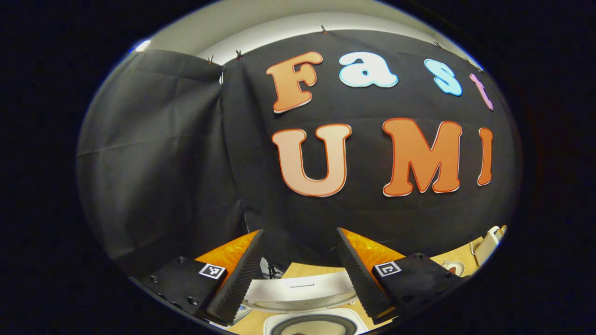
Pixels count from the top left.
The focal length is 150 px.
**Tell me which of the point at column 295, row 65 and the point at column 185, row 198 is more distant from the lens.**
The point at column 295, row 65

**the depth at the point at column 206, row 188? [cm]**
59.2 cm

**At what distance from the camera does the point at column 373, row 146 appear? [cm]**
46.2 cm

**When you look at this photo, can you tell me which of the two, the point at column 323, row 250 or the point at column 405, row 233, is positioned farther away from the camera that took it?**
The point at column 323, row 250

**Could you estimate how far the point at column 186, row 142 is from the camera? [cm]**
50.6 cm

